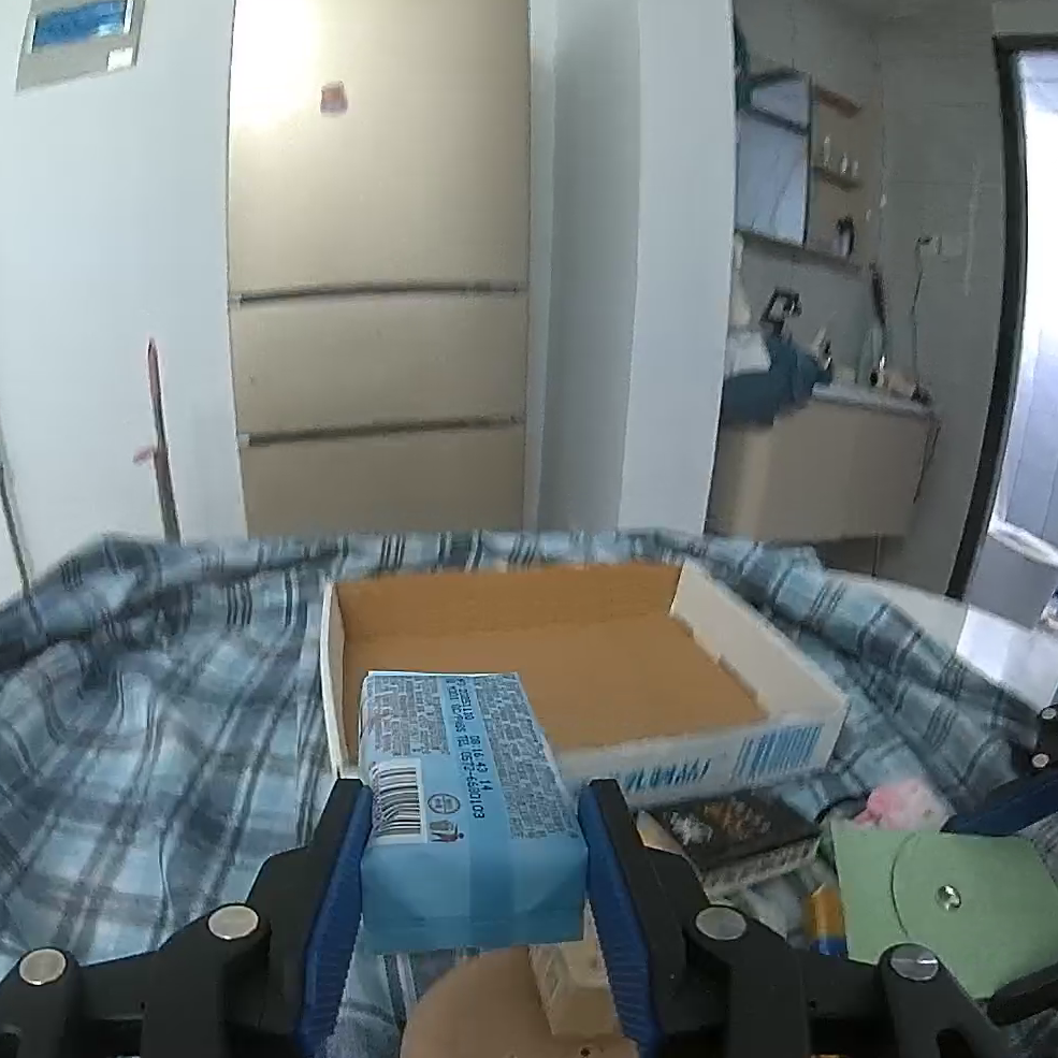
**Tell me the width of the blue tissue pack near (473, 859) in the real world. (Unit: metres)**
0.037 m.

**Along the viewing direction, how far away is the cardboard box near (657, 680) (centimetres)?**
37.6 cm.

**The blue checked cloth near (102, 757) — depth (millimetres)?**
296 mm.

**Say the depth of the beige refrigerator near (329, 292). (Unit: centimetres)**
97.4 cm.

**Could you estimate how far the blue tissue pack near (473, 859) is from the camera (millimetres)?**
108 mm.

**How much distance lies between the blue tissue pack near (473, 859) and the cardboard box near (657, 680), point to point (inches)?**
11.3 in.

